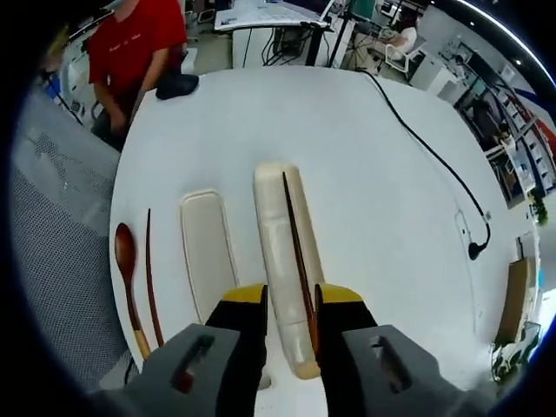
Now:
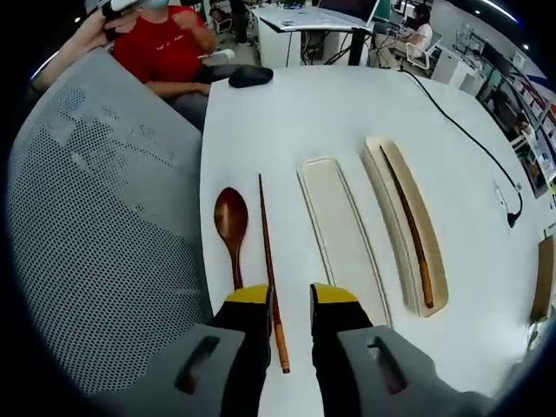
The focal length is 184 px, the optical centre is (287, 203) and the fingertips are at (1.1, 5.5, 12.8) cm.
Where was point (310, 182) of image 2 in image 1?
[188, 220]
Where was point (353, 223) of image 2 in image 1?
[226, 264]
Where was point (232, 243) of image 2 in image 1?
[125, 274]
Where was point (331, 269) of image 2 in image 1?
[199, 306]
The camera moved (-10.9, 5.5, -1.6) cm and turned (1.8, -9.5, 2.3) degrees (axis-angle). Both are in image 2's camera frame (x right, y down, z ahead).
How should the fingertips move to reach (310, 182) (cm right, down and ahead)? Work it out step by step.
Match in image 1: (188, 220)
Lens distortion: too large to triangulate
Depth ≈ 22.5 cm
Right of the camera = (x − centre x) × depth ÷ focal length = (310 − 287) × 22.5 ÷ 184 = 2.8 cm
Down from the camera = (y − centre y) × depth ÷ focal length = (182 − 203) × 22.5 ÷ 184 = -2.6 cm
From the fingertips = (right, down, depth) − fingertips = (2.8, -2.6, 22.5) − (1.1, 5.5, 12.8) = (1.7, -8.1, 9.7) cm
Between the fingers? no
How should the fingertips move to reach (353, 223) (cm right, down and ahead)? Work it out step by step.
Match in image 1: (226, 264)
Lens distortion: too large to triangulate
Depth ≈ 20.1 cm
Right of the camera ≈ 7.6 cm
Down from the camera ≈ 2.3 cm
From the fingertips = (right, down, depth) − fingertips = (7.6, 2.3, 20.1) − (1.1, 5.5, 12.8) = (6.5, -3.2, 7.3) cm
Between the fingers? no
